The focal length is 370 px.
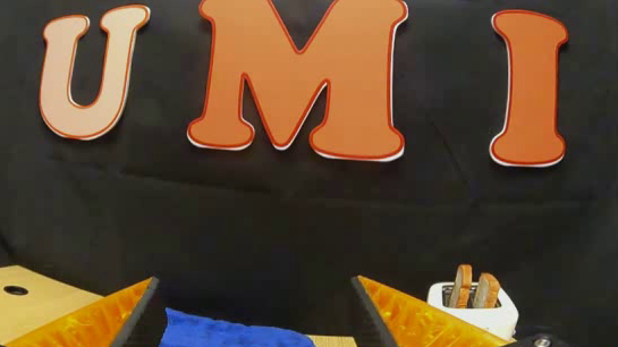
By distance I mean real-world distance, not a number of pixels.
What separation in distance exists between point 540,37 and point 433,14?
20.9 centimetres

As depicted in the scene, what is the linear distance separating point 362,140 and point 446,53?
217 millimetres

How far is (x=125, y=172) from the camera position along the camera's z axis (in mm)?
622

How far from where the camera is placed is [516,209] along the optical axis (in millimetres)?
544

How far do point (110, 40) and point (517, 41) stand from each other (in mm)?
781

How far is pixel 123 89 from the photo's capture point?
0.61m

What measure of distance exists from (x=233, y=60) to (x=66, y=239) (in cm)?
55.0

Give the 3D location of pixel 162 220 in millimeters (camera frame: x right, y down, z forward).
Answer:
(-262, 104, 624)

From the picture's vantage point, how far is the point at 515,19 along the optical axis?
521 millimetres

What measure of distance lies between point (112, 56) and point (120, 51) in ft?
0.07

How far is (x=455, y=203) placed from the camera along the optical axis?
56.2 centimetres

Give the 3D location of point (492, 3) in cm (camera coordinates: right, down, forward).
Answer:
(34.5, -32.3, 53.1)

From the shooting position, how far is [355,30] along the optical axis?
1.843 feet

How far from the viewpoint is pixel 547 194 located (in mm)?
533

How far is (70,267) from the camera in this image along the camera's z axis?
64.7 cm

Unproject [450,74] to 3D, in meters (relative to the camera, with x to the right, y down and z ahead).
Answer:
(0.237, -0.174, 0.547)

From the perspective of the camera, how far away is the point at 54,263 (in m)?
0.65

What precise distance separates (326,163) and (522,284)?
1.458 ft
